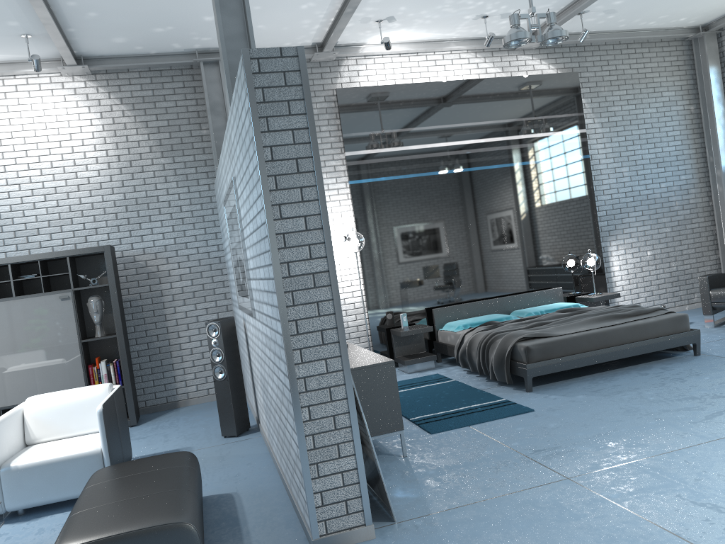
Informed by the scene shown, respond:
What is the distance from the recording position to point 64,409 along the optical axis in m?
4.84

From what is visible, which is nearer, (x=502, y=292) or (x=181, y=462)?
(x=181, y=462)

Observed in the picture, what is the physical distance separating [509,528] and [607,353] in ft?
10.5

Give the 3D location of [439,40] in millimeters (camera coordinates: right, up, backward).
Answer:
(967, 2910, -7903)

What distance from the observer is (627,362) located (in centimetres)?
631

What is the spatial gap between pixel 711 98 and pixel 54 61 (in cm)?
855

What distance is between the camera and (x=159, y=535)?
114 inches

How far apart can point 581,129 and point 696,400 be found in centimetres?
481

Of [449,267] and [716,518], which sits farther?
[449,267]

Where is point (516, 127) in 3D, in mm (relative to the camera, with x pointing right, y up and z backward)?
(2027, 1897, -8265)

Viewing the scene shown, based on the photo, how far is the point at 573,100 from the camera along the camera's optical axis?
334 inches

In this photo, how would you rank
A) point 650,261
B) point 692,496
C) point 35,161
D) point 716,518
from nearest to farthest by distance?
point 716,518 → point 692,496 → point 35,161 → point 650,261

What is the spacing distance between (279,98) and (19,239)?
5.05 meters

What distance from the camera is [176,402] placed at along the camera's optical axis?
7.24m

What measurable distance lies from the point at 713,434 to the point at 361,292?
4099 mm

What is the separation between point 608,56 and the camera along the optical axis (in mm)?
8820

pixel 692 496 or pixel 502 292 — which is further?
pixel 502 292

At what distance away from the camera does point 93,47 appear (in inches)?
259

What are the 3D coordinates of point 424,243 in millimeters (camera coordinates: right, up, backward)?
(780, 361, -7906)

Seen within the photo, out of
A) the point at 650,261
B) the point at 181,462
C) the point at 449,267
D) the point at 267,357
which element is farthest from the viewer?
the point at 650,261

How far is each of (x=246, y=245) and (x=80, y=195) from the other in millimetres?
3563

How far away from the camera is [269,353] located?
3909 millimetres

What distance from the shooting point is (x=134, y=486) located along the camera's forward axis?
3.45 meters
